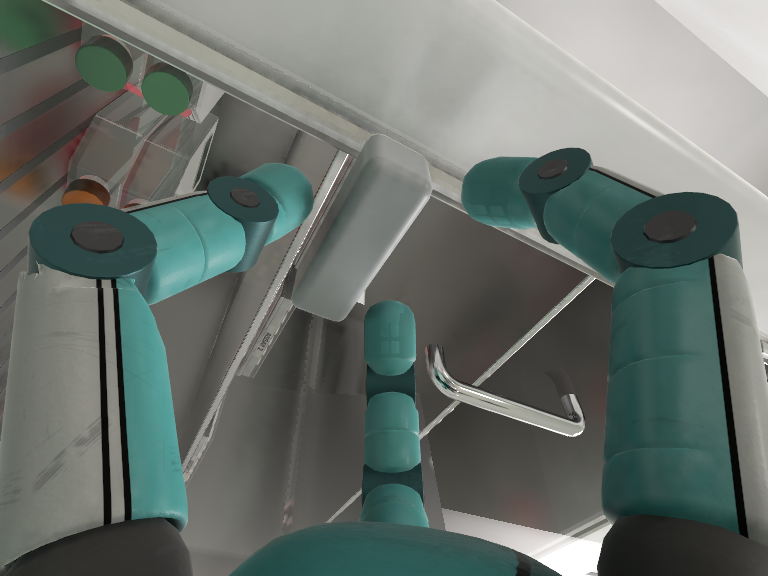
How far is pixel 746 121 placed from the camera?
3.588 feet

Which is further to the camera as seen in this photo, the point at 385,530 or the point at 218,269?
the point at 218,269

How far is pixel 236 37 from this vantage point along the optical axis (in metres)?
0.135

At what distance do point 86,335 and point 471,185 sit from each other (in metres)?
0.094

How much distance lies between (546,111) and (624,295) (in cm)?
10.3

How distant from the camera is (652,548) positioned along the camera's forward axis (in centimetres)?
4.7

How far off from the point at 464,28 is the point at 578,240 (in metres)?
0.085

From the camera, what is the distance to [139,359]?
2.49 inches

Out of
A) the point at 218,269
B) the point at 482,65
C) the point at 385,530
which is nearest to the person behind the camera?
the point at 385,530

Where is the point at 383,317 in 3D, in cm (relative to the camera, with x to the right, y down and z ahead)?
(0.0, 1.0, 15.2)

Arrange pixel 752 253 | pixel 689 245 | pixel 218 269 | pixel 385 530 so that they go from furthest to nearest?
pixel 752 253 > pixel 218 269 > pixel 689 245 > pixel 385 530

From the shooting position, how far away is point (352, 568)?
29mm

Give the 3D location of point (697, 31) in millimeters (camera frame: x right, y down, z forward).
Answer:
(578, -473, 808)

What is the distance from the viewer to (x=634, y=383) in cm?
6.0

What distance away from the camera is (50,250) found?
0.223 ft

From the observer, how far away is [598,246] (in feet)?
0.279

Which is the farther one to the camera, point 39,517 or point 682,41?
point 682,41

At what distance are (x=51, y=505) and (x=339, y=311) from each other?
3.93 inches

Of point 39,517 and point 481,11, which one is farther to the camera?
point 481,11

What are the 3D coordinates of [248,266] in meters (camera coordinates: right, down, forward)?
(-0.034, -0.005, 0.110)

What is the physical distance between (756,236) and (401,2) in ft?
0.585

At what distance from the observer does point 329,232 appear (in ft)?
0.411
